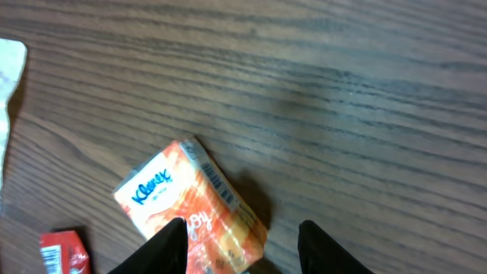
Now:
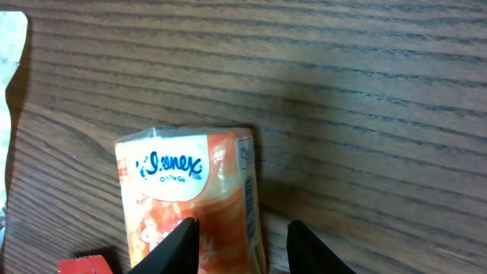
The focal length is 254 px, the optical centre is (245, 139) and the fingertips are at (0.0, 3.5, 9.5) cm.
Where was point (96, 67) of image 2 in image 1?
[77, 90]
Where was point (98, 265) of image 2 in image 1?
[71, 239]
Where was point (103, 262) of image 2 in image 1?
[75, 237]
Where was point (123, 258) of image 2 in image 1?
[91, 235]
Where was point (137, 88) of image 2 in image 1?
[108, 109]
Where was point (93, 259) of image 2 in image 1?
[68, 234]
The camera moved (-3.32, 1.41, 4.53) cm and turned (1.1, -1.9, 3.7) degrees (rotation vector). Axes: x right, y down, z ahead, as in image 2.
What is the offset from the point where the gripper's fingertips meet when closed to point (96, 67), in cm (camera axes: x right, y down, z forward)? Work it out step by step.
Match in image 1: (77, 90)
Lens distortion: small
Corrected for the turn = (77, 90) rotated by (-1.1, 1.9, -3.7) degrees = (87, 106)
Disparity in y = 106 − 67 = 39 px
Pixels from centre = 106 − 139 = -33 px
Depth = (focal length × move down − pixels from centre × move ahead) ÷ disparity = (254 × 1.41 − (-33) × 4.53) ÷ 39 = (358.14 − (-149.49)) ÷ 39 = 507.63 ÷ 39 = 13.0 cm
Right of the camera = (x − centre x) × depth ÷ focal length = (96 − 245) × 13.0 ÷ 254 = -7.6 cm
Down from the camera = (y − centre y) × depth ÷ focal length = (67 − 139) × 13.0 ÷ 254 = -3.7 cm
Offset = (right, down, depth) − fingertips = (-7.6, -3.7, 13.0) − (0.0, 3.5, 9.5) = (-7.6, -7.2, 3.5) cm
Would closing now pinch that exact spot? no
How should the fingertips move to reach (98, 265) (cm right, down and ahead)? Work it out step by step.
Match in image 1: (71, 239)
Lens distortion: small
Corrected for the turn = (71, 239) rotated by (-1.1, 1.9, -3.7) degrees = (89, 253)
Disparity in y = 253 − 265 = -12 px
Pixels from centre = 253 − 139 = 114 px
Depth = (focal length × move down − pixels from centre × move ahead) ÷ disparity = (254 × 1.41 − 114 × 4.53) ÷ (-12) = (358.14 − 516.42) ÷ (-12) = -158.28 ÷ (-12) = 13.2 cm
Right of the camera ≈ -7.8 cm
Down from the camera ≈ 6.7 cm
Offset = (right, down, depth) − fingertips = (-7.8, 6.7, 13.2) − (0.0, 3.5, 9.5) = (-7.8, 3.2, 3.7) cm
Would closing now pinch that exact spot? no
